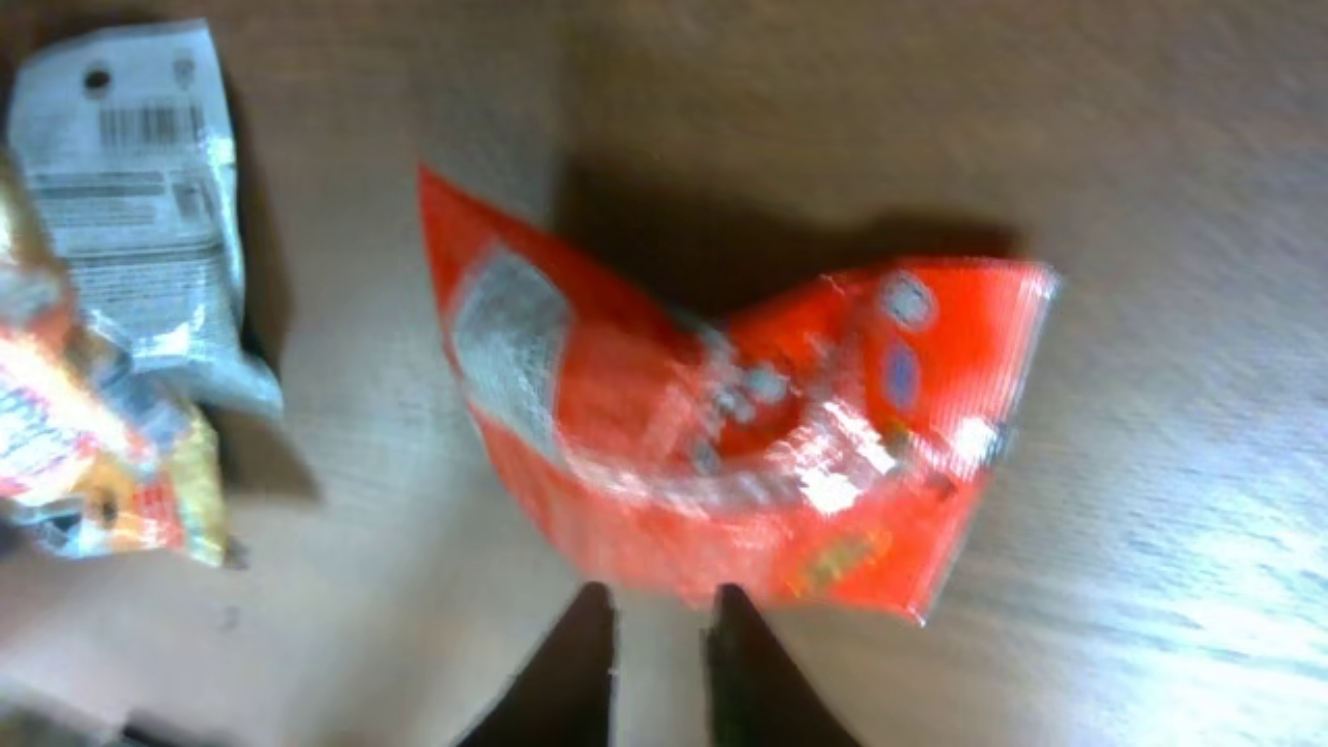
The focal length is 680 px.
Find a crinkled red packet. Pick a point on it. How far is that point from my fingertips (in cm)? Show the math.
Where the fingertips would meet: pixel (656, 618), depth ~ 9.5 cm
Crinkled red packet: pixel (754, 453), depth ~ 14.9 cm
Forward = object depth - fingertip depth = 14.9 - 9.5 = 5.4 cm
Right of the fingertips ~ 2.1 cm
Down from the fingertips ~ -1.7 cm
Straight-line distance = sqrt(forward**2 + right**2 + down**2) = sqrt(5.4**2 + 2.1**2 + (-1.7)**2) = 6.0 cm
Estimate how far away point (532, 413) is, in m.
0.15
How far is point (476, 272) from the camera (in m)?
0.15
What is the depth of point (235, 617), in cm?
40.5
